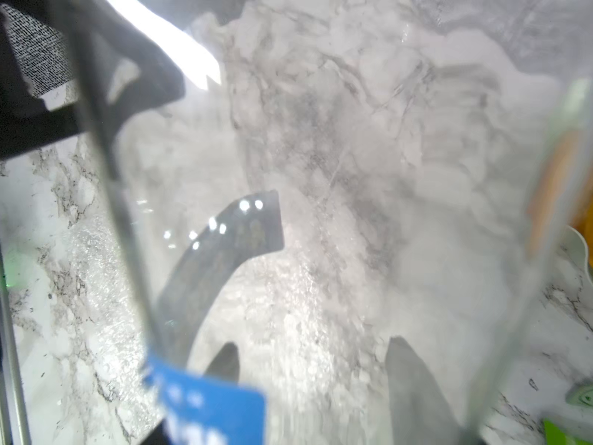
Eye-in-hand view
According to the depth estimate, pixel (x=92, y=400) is 26.5 centimetres from the camera.
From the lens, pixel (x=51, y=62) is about 45.7 centimetres away.
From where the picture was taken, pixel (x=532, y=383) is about 22.2 centimetres away.
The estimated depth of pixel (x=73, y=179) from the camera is 36.5 centimetres.
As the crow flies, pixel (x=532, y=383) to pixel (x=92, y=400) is 42.4 centimetres.
